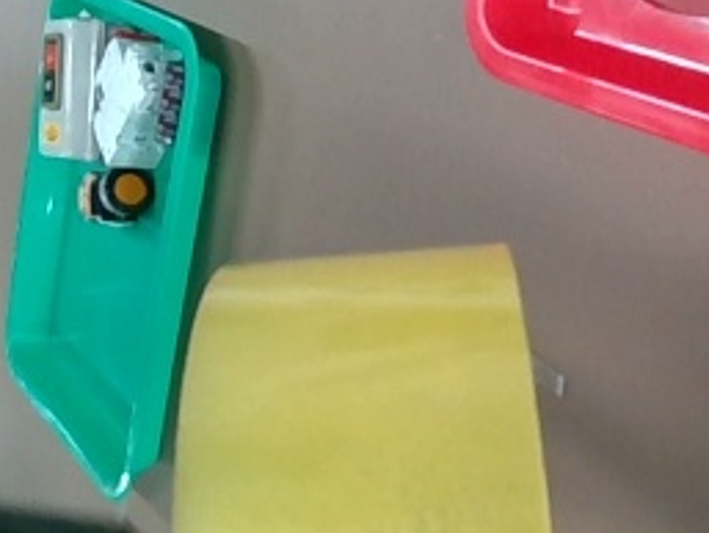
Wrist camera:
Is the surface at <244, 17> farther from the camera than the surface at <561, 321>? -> Yes.
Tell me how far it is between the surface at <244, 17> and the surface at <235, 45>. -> Just about 1.9 centimetres.
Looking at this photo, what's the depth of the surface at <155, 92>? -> Estimated at 70.4 centimetres.
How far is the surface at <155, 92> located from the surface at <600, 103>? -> ~37.2 centimetres
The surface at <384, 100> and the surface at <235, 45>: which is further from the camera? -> The surface at <235, 45>, I'd say.
